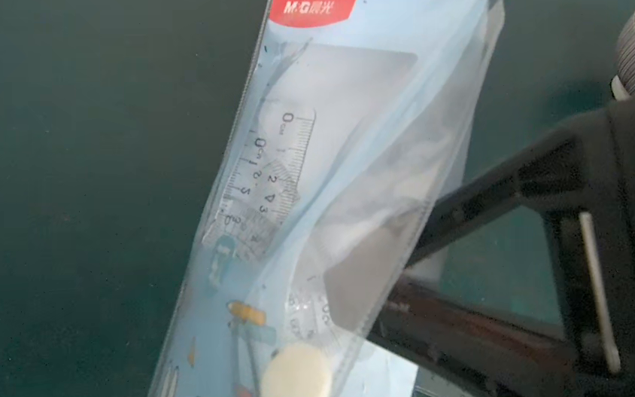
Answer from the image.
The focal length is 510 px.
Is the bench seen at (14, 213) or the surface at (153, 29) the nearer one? It's the bench seen at (14, 213).
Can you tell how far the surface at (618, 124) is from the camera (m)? Around 0.107m.
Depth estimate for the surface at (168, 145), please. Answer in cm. Roughly 29.8cm from the viewpoint.
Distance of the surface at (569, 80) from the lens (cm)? Around 47.2cm.
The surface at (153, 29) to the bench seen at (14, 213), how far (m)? 0.151m or so.
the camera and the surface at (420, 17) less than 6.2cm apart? No.
